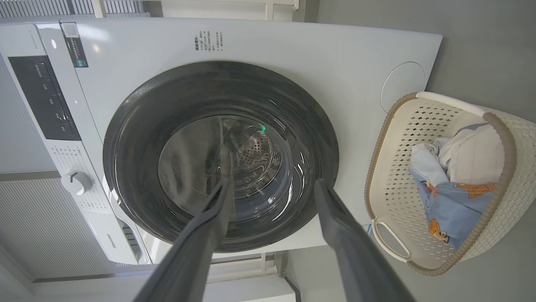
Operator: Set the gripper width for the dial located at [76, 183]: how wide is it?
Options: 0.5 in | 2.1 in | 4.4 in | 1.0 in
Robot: 2.1 in
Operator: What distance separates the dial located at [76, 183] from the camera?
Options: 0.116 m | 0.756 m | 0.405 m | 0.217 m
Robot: 0.405 m
